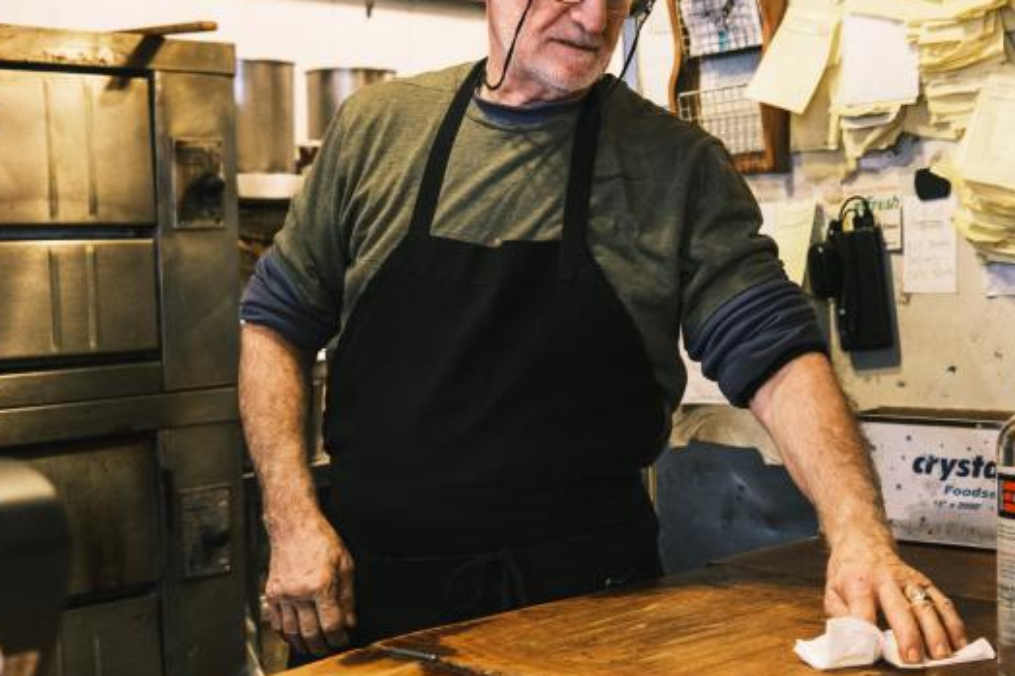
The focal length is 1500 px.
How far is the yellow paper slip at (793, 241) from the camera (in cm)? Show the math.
Endpoints: (792, 199), (793, 281)
Actual size: about 16.3 cm
Apparent size = sqrt((793 - 792)^2 + (281 - 199)^2) = 82 px
Distance = focal length * actual size / apparent size = 1500 * 16.3 / 82 = 298.2 cm
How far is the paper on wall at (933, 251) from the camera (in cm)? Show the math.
Endpoints: (931, 200), (928, 295)
Actual size: about 17.9 cm
Apparent size = sqrt((931 - 928)^2 + (295 - 200)^2) = 95 px
Distance = focal length * actual size / apparent size = 1500 * 17.9 / 95 = 282.6 cm
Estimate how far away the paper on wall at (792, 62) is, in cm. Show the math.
Endpoints: (817, 12), (774, 108)
Actual size: about 20.5 cm
Apparent size = sqrt((817 - 774)^2 + (108 - 12)^2) = 105 px
Distance = focal length * actual size / apparent size = 1500 * 20.5 / 105 = 292.9 cm
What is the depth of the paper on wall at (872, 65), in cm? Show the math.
Endpoints: (877, 17), (877, 114)
Actual size: about 18.5 cm
Apparent size = 114 - 17 = 97 px
Distance = focal length * actual size / apparent size = 1500 * 18.5 / 97 = 286.1 cm
